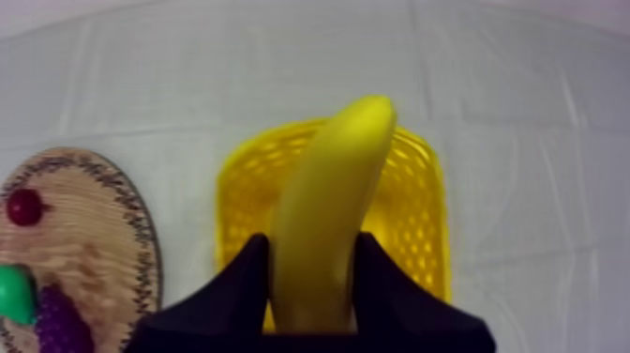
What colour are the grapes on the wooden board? The grapes are purple.
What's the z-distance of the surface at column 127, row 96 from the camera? Approx. 39.6 centimetres
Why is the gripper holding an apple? It's holding a banana, not an apple.
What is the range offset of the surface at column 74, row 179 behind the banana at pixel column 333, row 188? Approx. 24.1 centimetres
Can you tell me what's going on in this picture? A black gripper is holding a banana above a yellow basket with holes in it, on a pale, creased covering. To the left, a wooden board with a patterned border holds a small round red item, something green and a bunch of purple grapes. The picture is rather blurry.
